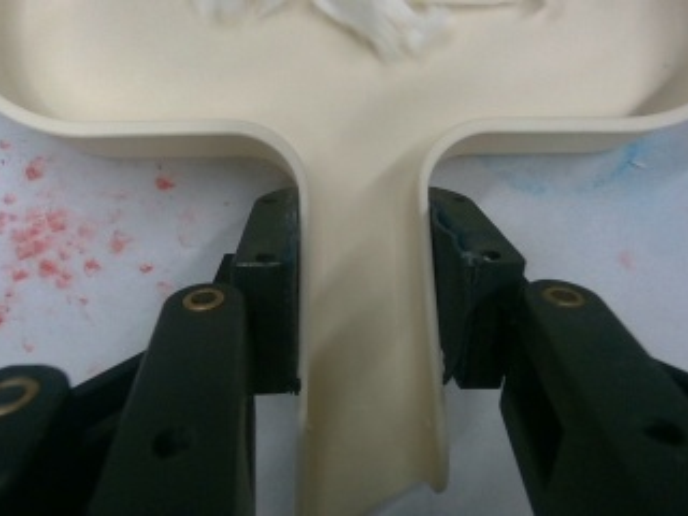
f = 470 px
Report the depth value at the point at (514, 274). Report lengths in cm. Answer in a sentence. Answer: The distance from the camera to the point at (514, 274) is 7.2 centimeters.
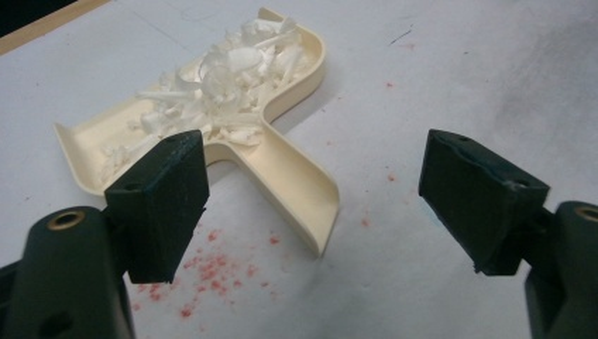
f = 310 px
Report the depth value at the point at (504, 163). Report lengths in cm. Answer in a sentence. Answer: The distance from the camera to the point at (504, 163) is 8.0 centimeters.
